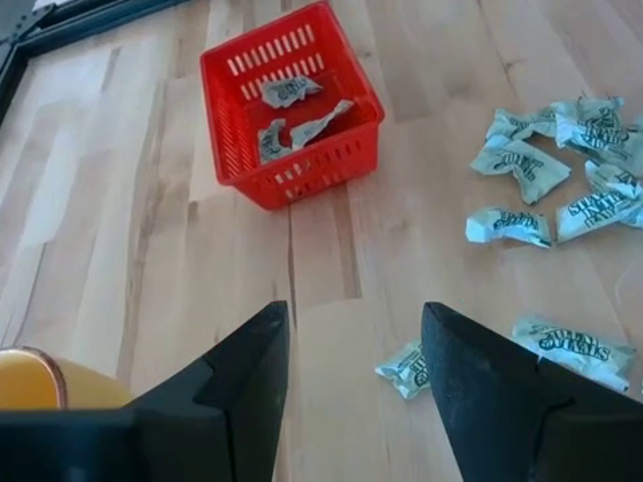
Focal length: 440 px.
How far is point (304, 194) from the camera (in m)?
0.32
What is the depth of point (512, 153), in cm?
28.2
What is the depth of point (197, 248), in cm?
32.8
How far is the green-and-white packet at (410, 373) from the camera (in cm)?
23.5
